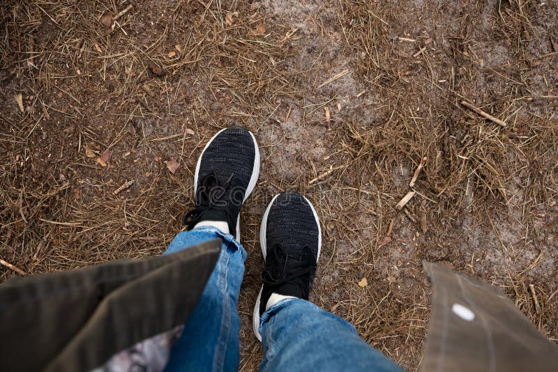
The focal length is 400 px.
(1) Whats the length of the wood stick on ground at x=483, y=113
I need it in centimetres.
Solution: 8.5 cm.
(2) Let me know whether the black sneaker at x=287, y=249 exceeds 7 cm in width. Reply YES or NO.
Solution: YES.
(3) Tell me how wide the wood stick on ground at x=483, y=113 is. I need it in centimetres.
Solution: 0.8 cm.
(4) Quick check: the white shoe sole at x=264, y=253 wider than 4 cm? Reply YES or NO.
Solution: YES.
